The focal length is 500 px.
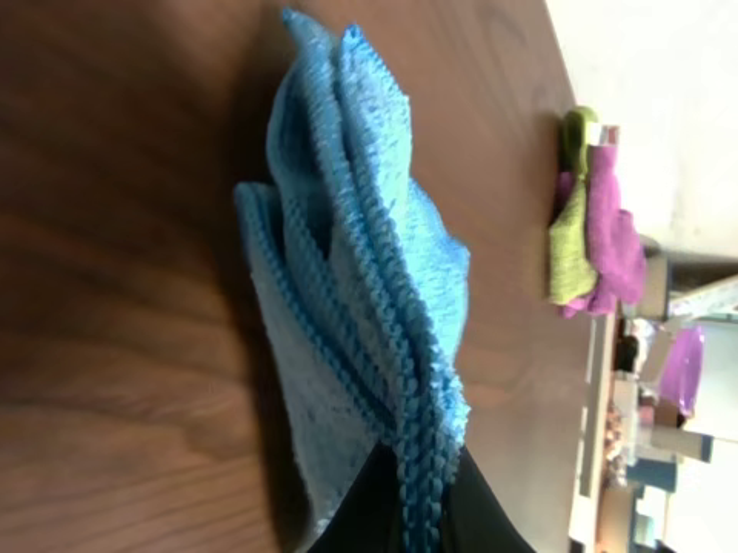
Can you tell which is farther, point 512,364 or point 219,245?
point 512,364

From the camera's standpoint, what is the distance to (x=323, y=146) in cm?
11.6

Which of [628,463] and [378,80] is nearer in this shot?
[378,80]

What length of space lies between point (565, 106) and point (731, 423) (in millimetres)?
2978

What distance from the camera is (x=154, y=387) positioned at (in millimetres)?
129

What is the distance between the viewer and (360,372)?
0.109 metres

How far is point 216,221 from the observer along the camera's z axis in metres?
0.141

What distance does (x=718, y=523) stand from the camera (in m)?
2.668

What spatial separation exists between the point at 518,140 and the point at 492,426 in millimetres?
227

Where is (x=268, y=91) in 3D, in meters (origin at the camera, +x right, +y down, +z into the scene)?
(-0.030, -0.056, 0.154)

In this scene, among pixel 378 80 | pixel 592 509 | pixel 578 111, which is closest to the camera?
pixel 378 80

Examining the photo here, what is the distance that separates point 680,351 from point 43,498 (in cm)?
173.2

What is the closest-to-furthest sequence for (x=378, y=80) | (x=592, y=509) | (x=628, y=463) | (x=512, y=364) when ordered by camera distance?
(x=378, y=80), (x=512, y=364), (x=592, y=509), (x=628, y=463)

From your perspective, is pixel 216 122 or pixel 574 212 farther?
pixel 574 212

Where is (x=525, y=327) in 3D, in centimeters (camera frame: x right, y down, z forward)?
(14.4, 4.7, 45.1)

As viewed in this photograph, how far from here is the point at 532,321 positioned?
47.3 cm

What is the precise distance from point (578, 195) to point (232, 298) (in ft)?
1.447

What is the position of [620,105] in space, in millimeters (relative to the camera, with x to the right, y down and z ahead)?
(315, -215, 600)

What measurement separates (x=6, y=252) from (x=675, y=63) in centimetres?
61.4

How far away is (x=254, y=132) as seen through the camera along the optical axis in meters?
0.150

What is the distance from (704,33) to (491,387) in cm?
41.0

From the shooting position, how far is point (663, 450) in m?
1.531

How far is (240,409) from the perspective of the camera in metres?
0.155
